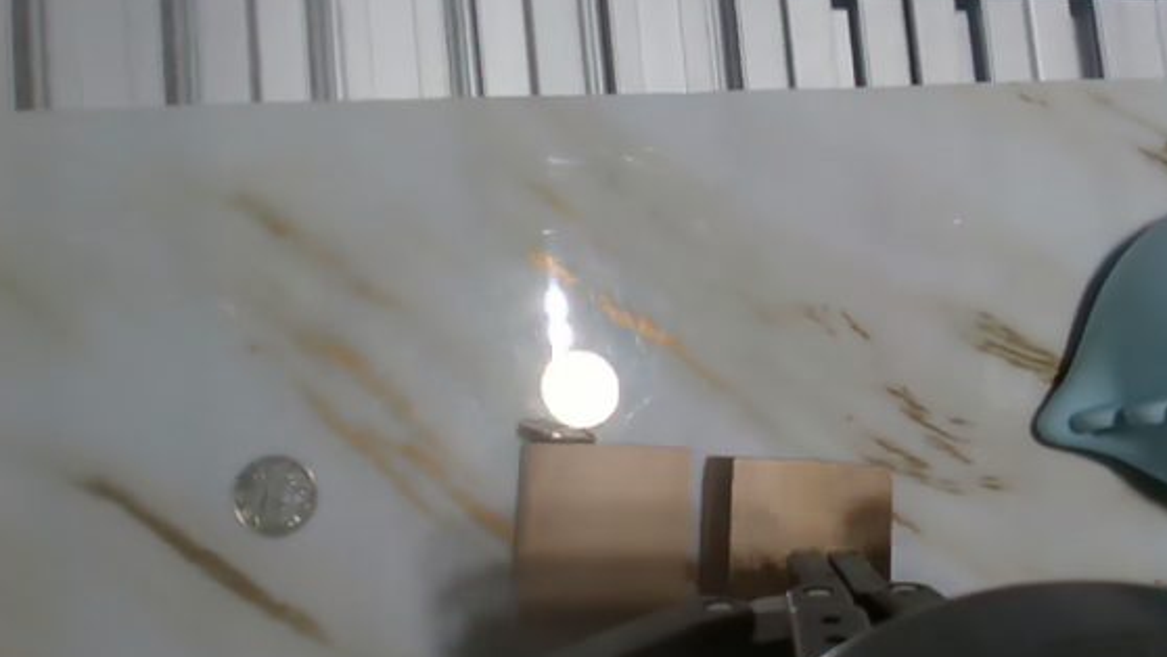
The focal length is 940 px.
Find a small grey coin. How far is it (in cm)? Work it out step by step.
Location: (272, 486)
Edges: (233, 496), (314, 496)
Size in the image = 314 - 233 = 81 px
Real size: about 2.4 cm
Depth = focal length * real size / size in the image = 940 * 2.4 / 81 = 27.9 cm
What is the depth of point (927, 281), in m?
0.334
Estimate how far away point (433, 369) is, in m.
0.307
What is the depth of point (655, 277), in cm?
32.1
